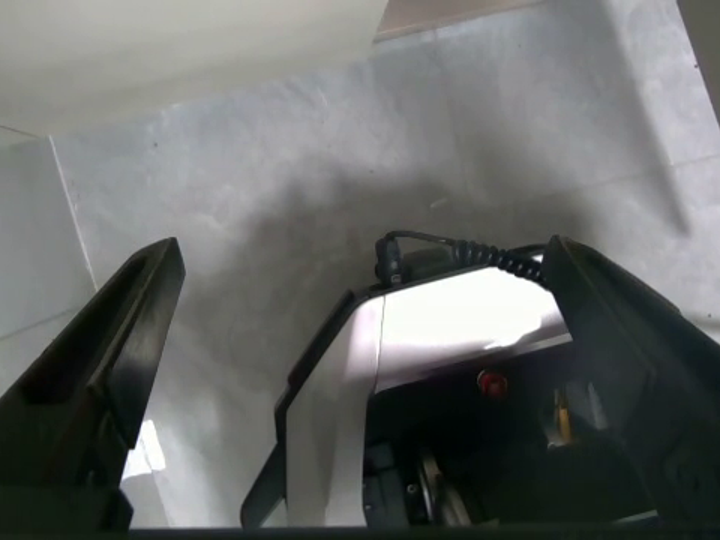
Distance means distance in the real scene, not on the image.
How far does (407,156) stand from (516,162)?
0.16m

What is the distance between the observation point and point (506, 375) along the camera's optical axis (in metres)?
0.51

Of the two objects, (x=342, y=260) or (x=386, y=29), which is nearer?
(x=386, y=29)

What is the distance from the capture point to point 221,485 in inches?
28.53

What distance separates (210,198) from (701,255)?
0.72 m

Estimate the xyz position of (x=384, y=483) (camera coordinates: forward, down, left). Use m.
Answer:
(0.510, 0.223, -0.025)

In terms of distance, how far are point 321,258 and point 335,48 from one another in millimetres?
292

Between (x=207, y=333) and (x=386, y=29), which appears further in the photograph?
(x=207, y=333)

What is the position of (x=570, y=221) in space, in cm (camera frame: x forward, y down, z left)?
(73.0, -7.1, -30.5)

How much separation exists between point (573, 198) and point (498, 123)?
156 millimetres

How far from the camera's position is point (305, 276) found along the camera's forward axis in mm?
691

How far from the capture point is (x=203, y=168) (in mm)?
645

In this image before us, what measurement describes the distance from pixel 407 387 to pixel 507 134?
39.8 centimetres

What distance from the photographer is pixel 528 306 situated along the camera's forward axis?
0.49 m

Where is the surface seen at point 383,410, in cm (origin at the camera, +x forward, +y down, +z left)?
(51.1, 14.6, -2.4)

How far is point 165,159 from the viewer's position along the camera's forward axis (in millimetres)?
636

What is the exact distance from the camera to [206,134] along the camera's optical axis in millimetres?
640

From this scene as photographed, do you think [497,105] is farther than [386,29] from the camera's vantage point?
Yes

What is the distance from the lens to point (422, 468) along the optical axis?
1.651 ft

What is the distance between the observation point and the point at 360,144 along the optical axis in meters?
0.67

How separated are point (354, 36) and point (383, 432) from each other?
39.5 centimetres
